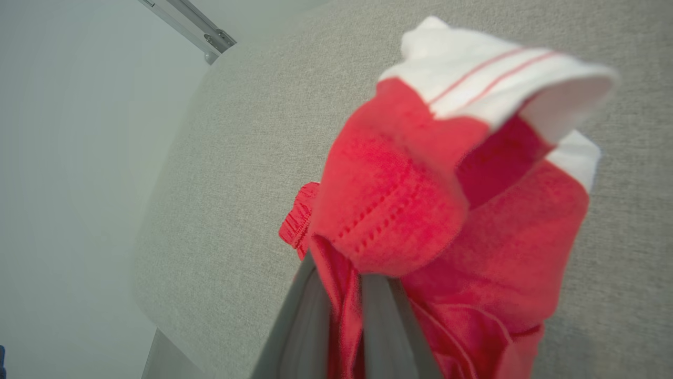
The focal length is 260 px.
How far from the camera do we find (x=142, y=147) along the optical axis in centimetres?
73.7

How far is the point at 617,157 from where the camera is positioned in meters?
0.131

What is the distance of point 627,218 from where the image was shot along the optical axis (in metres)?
0.121

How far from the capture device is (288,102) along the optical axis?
30.0cm

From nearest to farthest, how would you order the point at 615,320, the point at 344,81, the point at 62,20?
1. the point at 615,320
2. the point at 344,81
3. the point at 62,20

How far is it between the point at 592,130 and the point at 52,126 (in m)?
0.925

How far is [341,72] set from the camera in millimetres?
270

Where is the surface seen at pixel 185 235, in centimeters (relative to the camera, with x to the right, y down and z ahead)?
(-19.6, 6.3, 33.8)

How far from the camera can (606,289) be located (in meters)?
0.118

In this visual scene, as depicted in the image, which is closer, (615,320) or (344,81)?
(615,320)

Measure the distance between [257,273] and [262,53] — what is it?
0.322 m

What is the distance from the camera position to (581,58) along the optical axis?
154 mm

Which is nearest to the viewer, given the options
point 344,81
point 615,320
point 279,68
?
point 615,320

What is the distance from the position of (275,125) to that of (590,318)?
0.295 m

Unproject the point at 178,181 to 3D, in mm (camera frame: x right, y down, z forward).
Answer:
(-242, -8, 398)

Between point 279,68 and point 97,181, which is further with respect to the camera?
point 97,181

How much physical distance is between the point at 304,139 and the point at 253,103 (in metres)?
0.126

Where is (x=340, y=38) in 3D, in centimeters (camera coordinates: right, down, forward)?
(0.6, -17.0, 29.6)

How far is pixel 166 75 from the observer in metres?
0.786

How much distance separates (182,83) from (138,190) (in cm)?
37.0

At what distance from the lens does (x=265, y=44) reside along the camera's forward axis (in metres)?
0.404

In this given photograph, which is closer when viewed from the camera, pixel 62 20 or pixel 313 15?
pixel 313 15

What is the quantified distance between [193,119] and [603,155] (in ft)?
1.710
